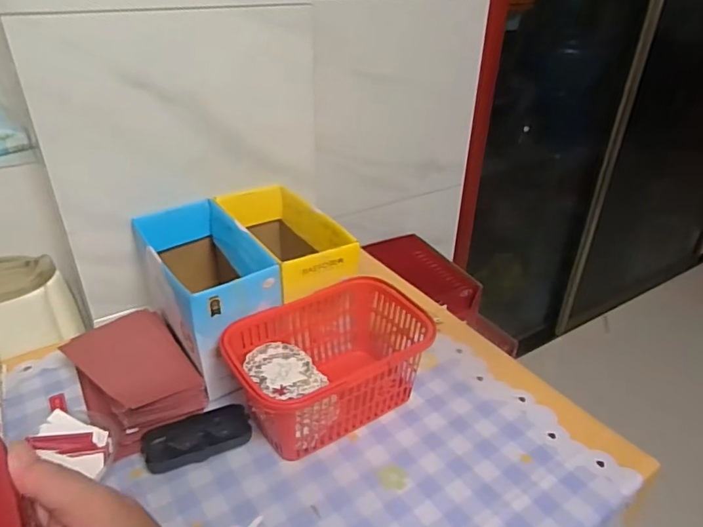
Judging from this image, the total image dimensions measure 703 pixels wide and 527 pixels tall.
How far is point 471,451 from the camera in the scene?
0.572 meters

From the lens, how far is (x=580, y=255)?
1.796 m

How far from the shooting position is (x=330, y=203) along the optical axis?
1.141m

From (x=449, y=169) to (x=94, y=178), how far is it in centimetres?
74.0

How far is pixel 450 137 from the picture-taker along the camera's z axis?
3.656 feet

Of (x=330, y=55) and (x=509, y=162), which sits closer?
(x=330, y=55)

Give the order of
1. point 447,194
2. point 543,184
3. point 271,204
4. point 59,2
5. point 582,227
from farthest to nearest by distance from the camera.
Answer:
point 582,227, point 543,184, point 447,194, point 271,204, point 59,2

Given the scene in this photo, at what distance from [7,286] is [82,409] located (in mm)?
199

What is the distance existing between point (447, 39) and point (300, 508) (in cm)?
90.8

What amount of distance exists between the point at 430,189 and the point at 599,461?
710 millimetres

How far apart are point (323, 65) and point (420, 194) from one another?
34.5cm

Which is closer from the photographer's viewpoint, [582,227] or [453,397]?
[453,397]

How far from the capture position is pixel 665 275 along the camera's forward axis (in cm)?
231.7

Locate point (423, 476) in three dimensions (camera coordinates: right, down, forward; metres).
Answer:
(0.076, 0.225, 0.540)

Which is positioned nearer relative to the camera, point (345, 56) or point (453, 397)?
point (453, 397)

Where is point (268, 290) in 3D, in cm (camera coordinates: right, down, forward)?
(-9.7, 3.1, 60.2)

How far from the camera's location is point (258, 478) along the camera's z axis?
54.1 centimetres

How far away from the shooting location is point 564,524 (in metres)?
0.498

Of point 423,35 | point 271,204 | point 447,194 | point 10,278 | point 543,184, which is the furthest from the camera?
point 543,184

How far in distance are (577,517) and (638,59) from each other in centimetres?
138.4

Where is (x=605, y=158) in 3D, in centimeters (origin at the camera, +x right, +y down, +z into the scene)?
(80.9, -33.5, 163.4)

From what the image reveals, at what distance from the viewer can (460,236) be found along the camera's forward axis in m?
1.264

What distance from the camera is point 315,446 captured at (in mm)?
562
